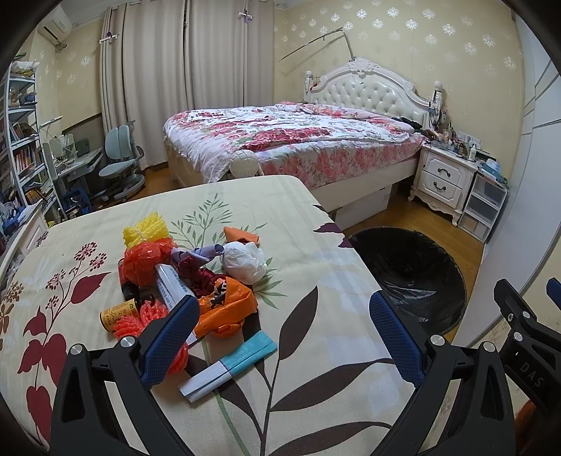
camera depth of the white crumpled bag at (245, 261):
0.217 meters.
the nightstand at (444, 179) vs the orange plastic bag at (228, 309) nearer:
The orange plastic bag.
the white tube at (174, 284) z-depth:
0.201 meters.
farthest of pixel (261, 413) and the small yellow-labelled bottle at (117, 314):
The small yellow-labelled bottle at (117, 314).
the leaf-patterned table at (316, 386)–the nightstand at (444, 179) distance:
1.889 meters.
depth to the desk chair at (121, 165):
1.729 meters.
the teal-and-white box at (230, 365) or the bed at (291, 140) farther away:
The bed.
